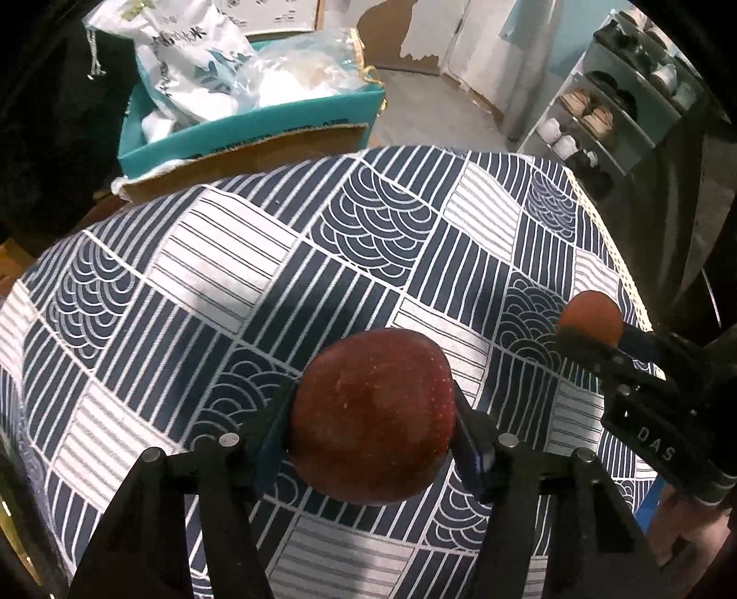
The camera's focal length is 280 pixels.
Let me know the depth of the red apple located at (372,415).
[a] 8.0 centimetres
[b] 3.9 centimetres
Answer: a
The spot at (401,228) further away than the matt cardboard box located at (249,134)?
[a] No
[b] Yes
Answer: a
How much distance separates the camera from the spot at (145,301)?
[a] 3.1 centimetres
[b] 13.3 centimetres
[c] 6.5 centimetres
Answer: b
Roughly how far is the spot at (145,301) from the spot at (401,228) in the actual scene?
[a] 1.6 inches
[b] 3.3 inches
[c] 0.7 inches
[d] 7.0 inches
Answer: d
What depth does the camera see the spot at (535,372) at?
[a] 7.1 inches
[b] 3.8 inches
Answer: a
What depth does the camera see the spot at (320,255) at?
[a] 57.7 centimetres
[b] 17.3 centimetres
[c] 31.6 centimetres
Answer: b
